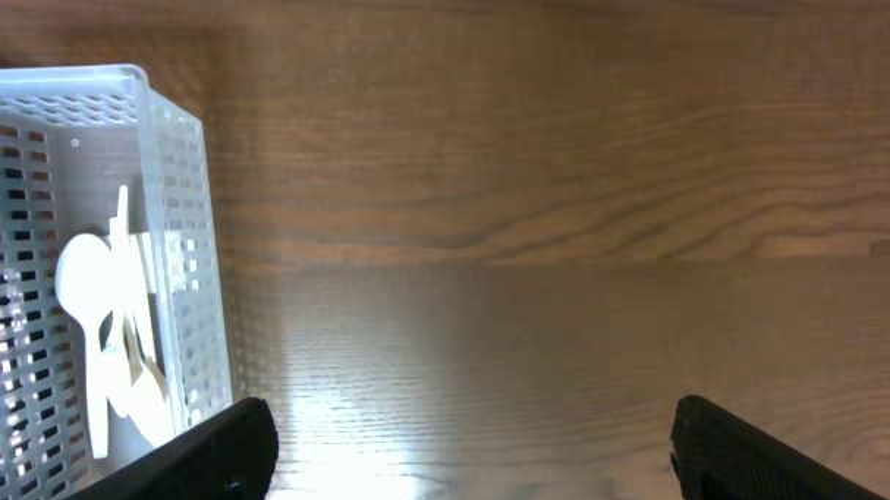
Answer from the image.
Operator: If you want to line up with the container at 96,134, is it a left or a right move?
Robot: Left
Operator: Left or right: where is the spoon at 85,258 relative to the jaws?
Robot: Left
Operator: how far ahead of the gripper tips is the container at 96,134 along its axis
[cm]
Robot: About 27.5 centimeters
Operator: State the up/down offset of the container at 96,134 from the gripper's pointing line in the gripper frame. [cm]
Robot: 1.3 centimeters up
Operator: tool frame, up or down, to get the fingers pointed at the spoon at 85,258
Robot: Down
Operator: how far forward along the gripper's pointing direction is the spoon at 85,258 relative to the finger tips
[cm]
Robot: About 23.5 centimeters
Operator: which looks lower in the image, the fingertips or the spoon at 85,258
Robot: The fingertips
